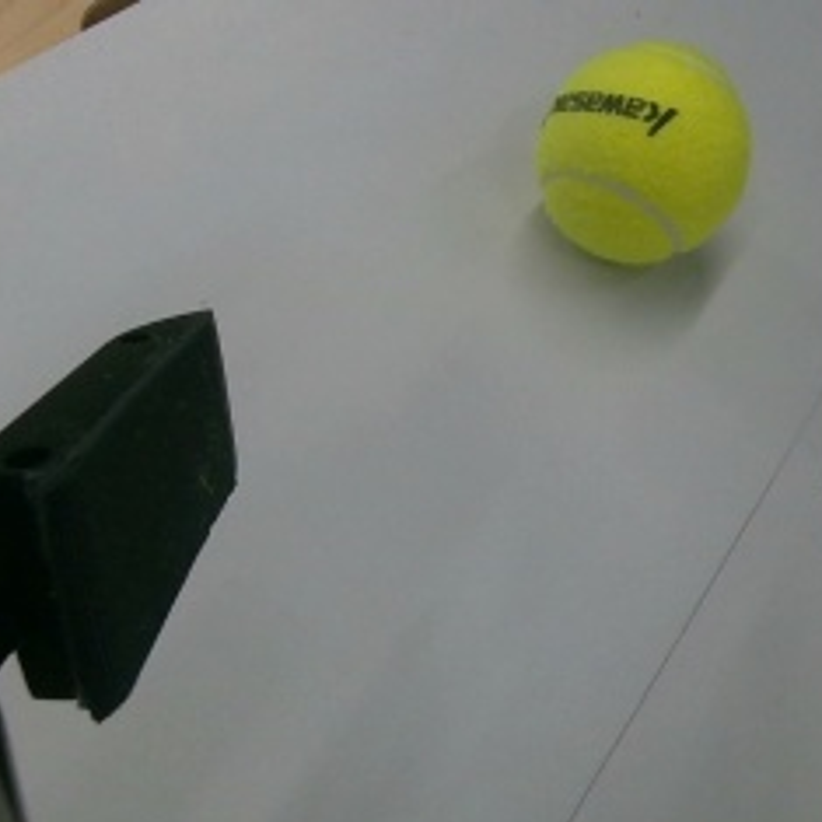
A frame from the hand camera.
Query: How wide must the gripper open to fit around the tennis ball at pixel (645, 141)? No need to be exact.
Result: About 0.06 metres.
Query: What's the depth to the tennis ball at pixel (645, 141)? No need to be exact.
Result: About 0.21 metres.
